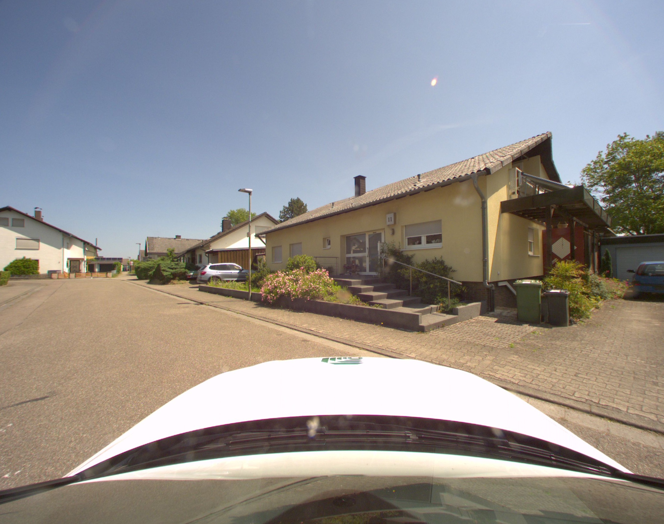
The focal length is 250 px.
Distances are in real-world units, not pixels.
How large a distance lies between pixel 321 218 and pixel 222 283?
754cm

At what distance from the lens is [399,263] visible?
31.1 feet

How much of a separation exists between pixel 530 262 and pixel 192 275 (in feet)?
80.4

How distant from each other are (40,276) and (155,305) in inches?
1537

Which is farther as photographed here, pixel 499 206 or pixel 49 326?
pixel 499 206

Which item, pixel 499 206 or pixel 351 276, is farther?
pixel 351 276

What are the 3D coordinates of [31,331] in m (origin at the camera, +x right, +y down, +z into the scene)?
(-6.98, 1.60, 6.08)

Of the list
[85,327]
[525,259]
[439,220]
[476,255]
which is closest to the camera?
[85,327]

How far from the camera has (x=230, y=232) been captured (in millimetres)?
24531

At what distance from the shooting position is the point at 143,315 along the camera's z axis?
7784mm

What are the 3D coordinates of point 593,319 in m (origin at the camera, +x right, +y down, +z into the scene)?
(6.72, 1.45, 6.31)

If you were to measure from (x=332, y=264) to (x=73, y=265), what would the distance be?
164ft

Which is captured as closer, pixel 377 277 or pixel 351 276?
pixel 377 277

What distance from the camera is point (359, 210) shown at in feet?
39.1

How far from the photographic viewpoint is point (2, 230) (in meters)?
34.0

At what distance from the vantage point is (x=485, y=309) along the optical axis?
7.55 meters

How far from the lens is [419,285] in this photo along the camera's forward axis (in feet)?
27.4

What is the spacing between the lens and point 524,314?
6.40 metres

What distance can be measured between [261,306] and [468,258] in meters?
7.21

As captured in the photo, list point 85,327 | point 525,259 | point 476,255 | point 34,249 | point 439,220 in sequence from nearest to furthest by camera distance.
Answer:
point 85,327 → point 476,255 → point 439,220 → point 525,259 → point 34,249

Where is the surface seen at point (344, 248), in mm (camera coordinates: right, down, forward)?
(670, -687, 13180)

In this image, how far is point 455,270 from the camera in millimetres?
8292

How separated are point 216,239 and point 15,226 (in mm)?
33237
